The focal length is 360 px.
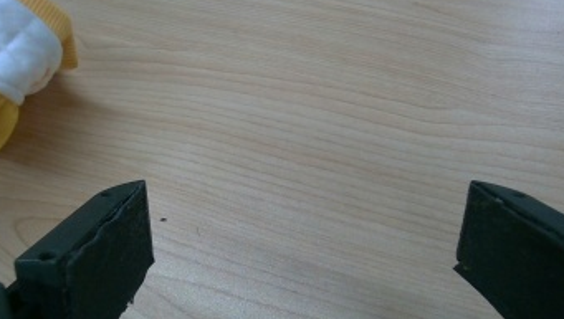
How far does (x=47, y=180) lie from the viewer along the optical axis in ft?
0.54

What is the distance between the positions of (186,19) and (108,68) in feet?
0.21

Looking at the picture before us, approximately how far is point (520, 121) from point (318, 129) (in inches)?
3.81

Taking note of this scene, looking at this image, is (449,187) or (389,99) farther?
(389,99)

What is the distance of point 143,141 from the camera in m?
0.18

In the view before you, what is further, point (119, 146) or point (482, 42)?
point (482, 42)

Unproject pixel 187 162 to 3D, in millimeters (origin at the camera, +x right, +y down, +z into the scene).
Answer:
(-45, 2, 168)

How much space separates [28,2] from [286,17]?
145mm

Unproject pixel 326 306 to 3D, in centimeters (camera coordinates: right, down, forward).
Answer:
(1.6, 5.2, 12.6)

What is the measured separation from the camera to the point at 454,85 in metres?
0.19

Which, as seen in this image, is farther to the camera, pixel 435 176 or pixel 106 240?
pixel 435 176

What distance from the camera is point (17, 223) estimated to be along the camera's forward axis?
0.496 feet

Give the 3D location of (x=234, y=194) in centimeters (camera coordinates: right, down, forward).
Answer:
(-2.1, 1.5, 15.7)

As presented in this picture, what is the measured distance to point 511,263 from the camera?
0.07 metres

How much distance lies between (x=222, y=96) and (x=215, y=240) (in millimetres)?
85

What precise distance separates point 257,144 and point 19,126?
130mm

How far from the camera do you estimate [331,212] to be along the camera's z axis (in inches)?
5.86

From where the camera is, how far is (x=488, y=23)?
226mm

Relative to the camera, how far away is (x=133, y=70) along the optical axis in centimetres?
21.4

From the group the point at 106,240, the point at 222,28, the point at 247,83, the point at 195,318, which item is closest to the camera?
the point at 106,240

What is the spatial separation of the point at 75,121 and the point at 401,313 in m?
0.18

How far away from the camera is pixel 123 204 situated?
0.08 metres

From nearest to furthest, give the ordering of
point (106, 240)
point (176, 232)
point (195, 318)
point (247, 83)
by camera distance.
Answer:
point (106, 240) < point (195, 318) < point (176, 232) < point (247, 83)
